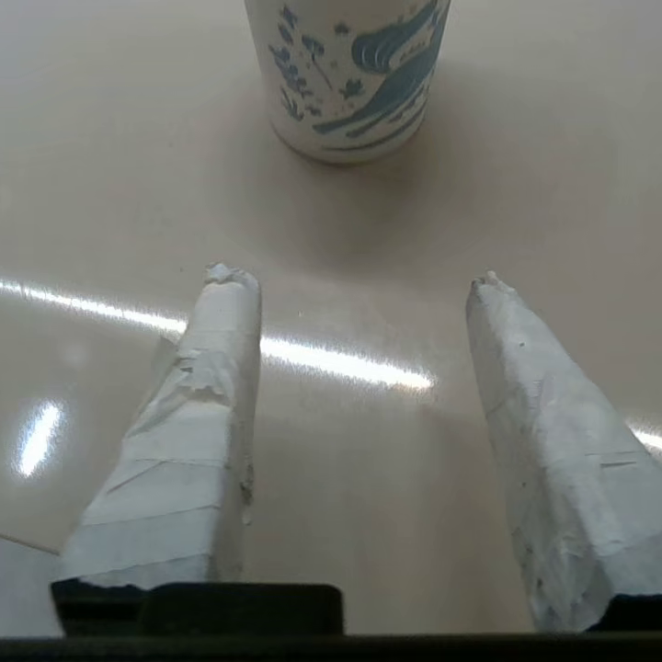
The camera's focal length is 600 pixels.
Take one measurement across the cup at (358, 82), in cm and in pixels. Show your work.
True span ≈ 5.0 cm
Endpoints: (264, 82), (431, 82)
Apparent span = 431 − 264 = 167 px
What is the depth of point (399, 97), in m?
0.174
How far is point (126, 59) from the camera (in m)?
0.225
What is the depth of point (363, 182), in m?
0.197
